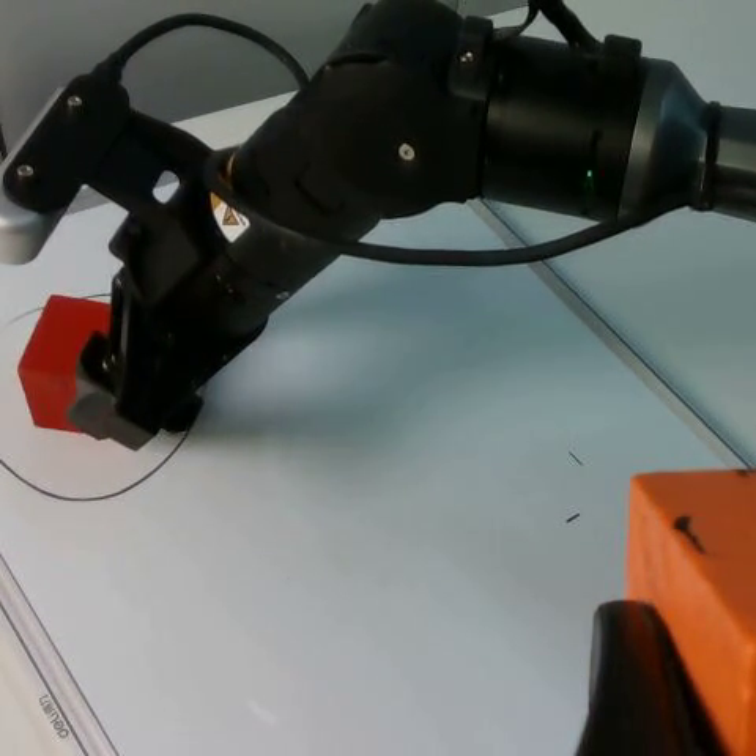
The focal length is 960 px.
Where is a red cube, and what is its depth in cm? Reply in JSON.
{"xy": [48, 369], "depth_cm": 46.7}
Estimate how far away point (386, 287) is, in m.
0.625
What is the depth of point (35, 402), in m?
0.486
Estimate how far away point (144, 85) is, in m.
0.727
